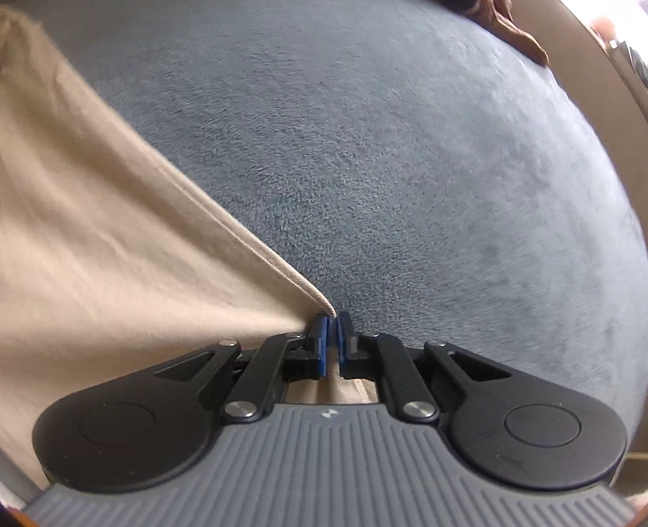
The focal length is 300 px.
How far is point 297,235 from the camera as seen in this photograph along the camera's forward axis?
6.19 inches

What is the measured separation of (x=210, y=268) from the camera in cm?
12.6

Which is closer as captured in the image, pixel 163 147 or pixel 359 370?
pixel 359 370

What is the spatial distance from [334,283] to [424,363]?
0.244 feet

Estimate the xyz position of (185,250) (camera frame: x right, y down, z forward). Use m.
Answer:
(-0.063, -0.009, 0.122)

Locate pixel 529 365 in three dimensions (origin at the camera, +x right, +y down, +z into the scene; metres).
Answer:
(0.147, 0.070, 0.179)

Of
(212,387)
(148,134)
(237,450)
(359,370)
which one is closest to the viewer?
(237,450)

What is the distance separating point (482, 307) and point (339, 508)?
174 mm

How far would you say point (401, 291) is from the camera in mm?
165

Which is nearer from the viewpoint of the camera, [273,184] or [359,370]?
[359,370]

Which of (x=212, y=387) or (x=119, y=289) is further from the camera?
(x=119, y=289)

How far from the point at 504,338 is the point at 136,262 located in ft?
0.721

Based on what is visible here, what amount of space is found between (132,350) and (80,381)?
0.036 meters

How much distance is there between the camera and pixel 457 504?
34 mm

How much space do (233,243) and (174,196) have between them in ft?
0.116

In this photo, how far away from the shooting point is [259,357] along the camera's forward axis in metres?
0.085

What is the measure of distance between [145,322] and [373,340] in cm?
9.5

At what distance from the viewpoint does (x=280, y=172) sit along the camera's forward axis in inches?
6.54

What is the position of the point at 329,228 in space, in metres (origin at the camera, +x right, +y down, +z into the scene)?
(0.000, -0.023, 0.164)

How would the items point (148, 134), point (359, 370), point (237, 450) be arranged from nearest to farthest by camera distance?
point (237, 450), point (359, 370), point (148, 134)

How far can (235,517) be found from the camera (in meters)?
0.033

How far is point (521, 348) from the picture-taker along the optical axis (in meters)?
0.180

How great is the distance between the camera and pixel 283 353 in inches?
3.60
